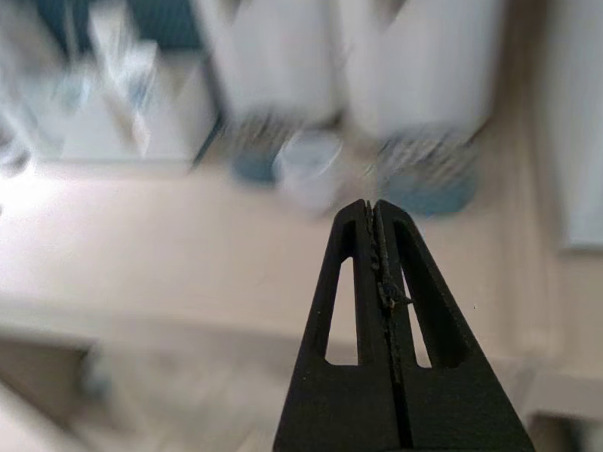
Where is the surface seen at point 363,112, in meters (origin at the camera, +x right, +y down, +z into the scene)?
(0.085, -0.154, 0.663)

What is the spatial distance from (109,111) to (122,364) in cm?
48.3

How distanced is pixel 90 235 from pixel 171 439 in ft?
1.561

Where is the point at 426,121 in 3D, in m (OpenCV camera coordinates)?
(0.160, -0.134, 0.625)

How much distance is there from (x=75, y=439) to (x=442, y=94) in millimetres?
959

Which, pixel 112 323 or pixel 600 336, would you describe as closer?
pixel 600 336

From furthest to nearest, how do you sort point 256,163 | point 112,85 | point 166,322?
point 112,85 → point 256,163 → point 166,322

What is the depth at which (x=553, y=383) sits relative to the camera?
0.442 metres

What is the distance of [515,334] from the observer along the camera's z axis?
1.434 feet

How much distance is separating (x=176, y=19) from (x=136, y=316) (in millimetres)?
438

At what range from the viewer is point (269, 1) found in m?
0.608

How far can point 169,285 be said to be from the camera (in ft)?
1.884

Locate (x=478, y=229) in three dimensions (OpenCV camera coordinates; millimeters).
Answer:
(204, 4, 551)

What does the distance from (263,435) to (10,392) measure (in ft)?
1.476

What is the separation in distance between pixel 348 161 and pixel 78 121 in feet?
1.248

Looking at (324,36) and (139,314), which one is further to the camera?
(324,36)

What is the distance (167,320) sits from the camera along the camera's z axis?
1.776 feet

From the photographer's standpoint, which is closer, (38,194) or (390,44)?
(390,44)

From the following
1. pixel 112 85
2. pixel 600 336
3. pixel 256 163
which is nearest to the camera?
pixel 600 336

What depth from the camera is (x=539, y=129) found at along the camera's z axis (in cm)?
62.1

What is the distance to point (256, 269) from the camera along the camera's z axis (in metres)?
0.569

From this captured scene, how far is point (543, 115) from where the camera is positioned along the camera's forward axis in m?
0.615

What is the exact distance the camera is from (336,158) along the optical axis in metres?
0.577
